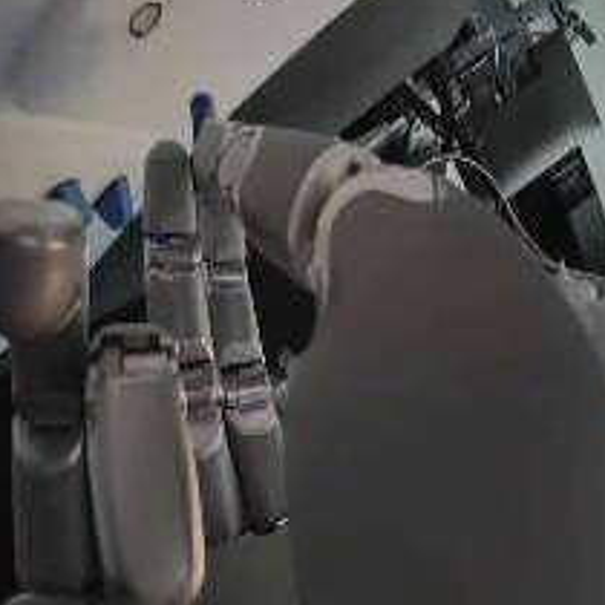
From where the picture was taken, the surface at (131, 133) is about 164 millimeters away.
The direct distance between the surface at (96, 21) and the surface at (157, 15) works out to 23 millimeters.
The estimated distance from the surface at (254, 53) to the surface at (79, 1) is 115 millimeters.
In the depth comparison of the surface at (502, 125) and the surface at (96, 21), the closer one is the surface at (96, 21).
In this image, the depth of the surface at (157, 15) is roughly 108 millimeters.
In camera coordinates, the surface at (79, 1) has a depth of 81 millimeters.
